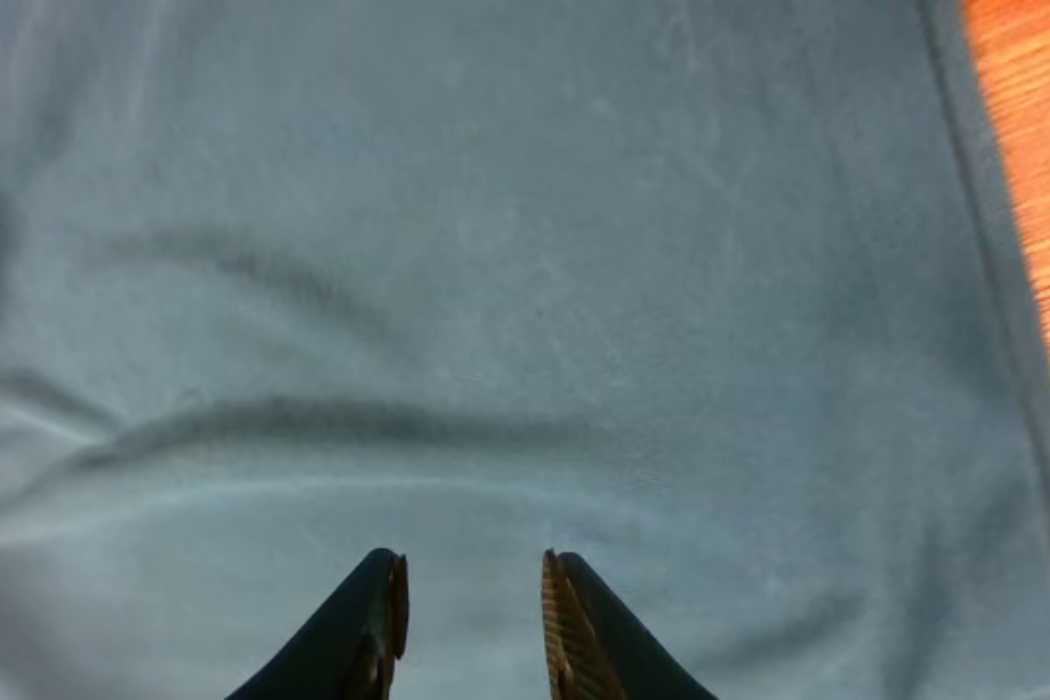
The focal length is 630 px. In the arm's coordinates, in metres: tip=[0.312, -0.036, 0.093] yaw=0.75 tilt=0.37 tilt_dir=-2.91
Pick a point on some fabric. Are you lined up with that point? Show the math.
Fabric: pixel (461, 282)
Spot straight below the gripper: (587, 382)
Gap right in the image ≈ -0.041 m
Gap up in the image ≈ 0.028 m
Image right, in the arm's axes = (cos(yaw), sin(yaw)) = (cos(0.75), sin(0.75)) = (0.732, 0.682)
Image up, in the arm's axes = (-sin(yaw), cos(yaw)) = (-0.682, 0.732)
Move = gap right × image right + gap up × image up = -0.041 × (0.732, 0.682) + 0.028 × (-0.682, 0.732) = (-0.049, -0.007) m
Goal = tip + move = (0.312, -0.036) + (-0.049, -0.007) = (0.263, -0.043) m
Distance to move = √((-0.049)² + (-0.007)²) = 0.049 m
Lined up (within 0.02 m)? 0.049 ≥ 0.02, so no
